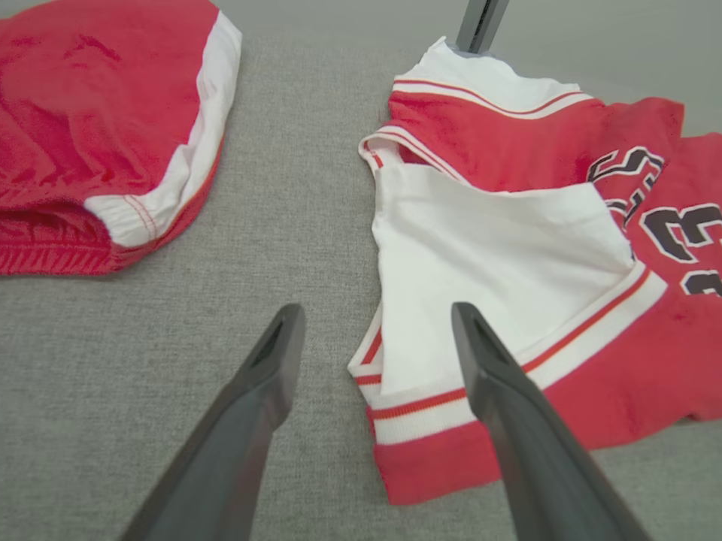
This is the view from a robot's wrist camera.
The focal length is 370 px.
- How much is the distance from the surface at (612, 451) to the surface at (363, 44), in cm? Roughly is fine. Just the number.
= 34
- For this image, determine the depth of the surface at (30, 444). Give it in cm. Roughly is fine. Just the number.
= 12
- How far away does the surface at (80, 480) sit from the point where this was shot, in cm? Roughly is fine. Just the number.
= 12
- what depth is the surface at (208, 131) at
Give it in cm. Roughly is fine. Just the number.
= 20
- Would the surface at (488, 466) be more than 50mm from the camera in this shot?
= Yes
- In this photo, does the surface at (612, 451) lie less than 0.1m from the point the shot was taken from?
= No
